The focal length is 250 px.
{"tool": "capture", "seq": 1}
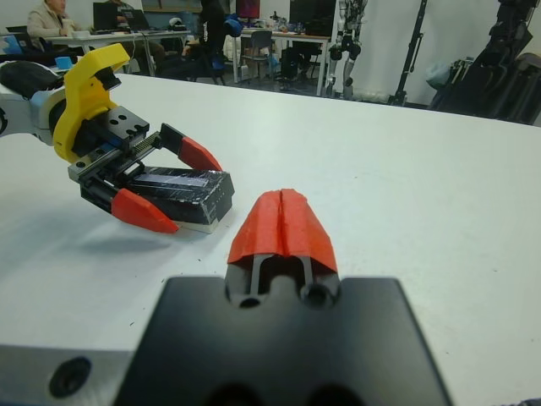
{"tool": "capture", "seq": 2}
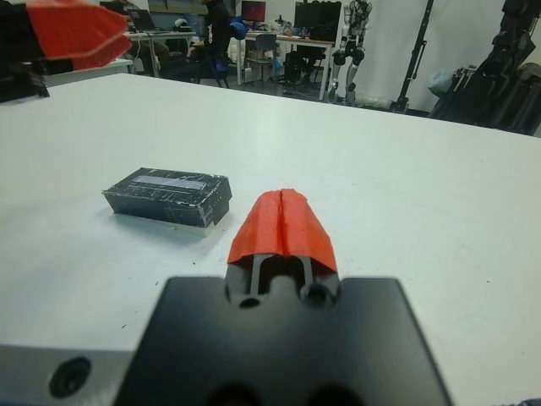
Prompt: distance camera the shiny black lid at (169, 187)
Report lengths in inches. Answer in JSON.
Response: {"value_in": 9.9}

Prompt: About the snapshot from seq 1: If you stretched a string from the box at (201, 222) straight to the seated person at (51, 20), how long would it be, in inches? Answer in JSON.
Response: {"value_in": 129.4}

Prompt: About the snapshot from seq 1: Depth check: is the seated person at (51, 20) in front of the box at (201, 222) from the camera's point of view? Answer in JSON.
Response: {"value": false}

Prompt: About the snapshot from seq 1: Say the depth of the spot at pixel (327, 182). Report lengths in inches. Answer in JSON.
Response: {"value_in": 12.7}

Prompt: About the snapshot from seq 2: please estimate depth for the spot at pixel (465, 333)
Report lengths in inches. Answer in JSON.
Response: {"value_in": 7.0}

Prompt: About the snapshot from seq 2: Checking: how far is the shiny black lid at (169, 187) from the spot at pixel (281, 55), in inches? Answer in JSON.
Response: {"value_in": 162.5}

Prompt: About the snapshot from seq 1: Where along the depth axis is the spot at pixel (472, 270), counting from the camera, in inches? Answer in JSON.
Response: {"value_in": 8.5}

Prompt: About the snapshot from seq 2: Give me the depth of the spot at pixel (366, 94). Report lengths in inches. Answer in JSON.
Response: {"value_in": 131.8}

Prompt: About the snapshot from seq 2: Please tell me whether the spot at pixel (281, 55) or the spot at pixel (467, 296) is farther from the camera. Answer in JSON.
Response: {"value": "spot at pixel (281, 55)"}

